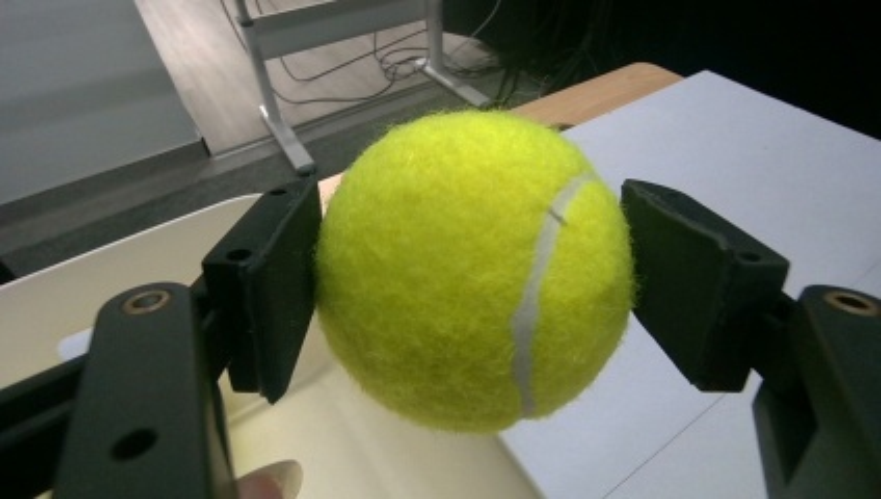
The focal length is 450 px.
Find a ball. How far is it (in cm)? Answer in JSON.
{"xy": [458, 258], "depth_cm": 8.2}
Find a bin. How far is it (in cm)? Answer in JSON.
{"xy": [107, 281], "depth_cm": 20.9}
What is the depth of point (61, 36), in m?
1.27
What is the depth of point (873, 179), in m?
0.46
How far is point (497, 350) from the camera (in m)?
0.09
